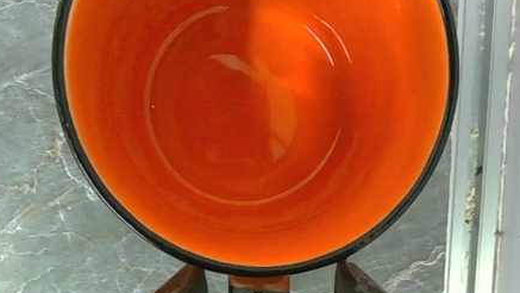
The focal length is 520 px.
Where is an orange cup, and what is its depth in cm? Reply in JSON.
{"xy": [255, 43], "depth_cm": 17.2}
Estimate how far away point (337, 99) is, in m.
0.168
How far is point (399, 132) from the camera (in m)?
0.127
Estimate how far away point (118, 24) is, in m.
0.127
